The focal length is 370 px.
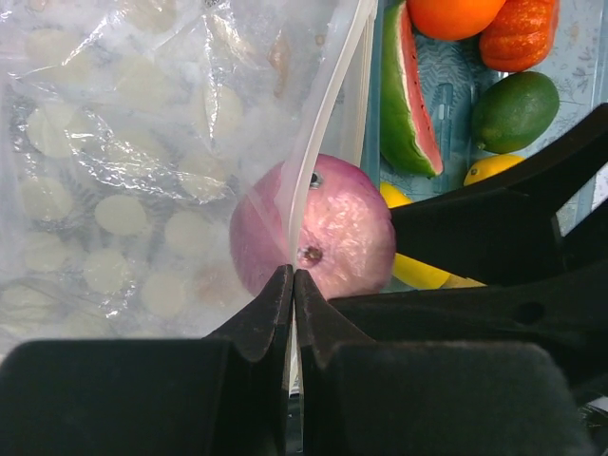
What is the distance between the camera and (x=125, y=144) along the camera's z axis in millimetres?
292

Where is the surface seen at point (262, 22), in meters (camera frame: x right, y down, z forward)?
(-0.026, -0.164, 0.290)

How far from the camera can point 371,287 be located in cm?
16.4

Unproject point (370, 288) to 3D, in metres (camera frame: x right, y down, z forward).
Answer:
(0.032, 0.025, 0.163)

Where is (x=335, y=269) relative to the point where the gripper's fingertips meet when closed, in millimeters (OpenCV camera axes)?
(18, -2, 9)

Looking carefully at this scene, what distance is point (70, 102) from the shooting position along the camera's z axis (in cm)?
27.5

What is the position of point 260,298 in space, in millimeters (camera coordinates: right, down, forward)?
(-10, 19, 106)

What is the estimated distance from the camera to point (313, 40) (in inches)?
11.88

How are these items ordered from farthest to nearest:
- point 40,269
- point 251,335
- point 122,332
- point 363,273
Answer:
point 122,332 > point 40,269 > point 363,273 > point 251,335

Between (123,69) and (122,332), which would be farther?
(122,332)

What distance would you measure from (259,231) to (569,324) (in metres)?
0.12

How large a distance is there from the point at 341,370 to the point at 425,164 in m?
0.31

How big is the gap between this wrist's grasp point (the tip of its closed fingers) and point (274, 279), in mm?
24

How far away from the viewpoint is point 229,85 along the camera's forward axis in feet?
1.01

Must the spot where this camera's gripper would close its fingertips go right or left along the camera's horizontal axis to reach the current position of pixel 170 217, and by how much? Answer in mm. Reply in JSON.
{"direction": "left", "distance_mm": 105}

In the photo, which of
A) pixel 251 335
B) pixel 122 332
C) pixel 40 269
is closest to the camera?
pixel 251 335

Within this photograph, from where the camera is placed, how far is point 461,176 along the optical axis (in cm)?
38.7

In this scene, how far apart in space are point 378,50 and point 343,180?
0.15 metres

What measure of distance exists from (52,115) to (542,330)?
320mm

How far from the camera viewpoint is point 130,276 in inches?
12.04

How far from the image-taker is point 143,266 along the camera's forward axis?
31.0 centimetres

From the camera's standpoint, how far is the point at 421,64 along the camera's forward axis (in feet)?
1.12

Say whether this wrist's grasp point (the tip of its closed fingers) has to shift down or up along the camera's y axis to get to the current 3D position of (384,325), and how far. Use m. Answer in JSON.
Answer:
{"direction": "down", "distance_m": 0.019}

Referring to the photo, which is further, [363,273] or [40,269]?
[40,269]

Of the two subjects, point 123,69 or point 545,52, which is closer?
point 123,69

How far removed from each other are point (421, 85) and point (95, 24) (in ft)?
0.90

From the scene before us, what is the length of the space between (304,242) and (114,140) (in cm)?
21.1
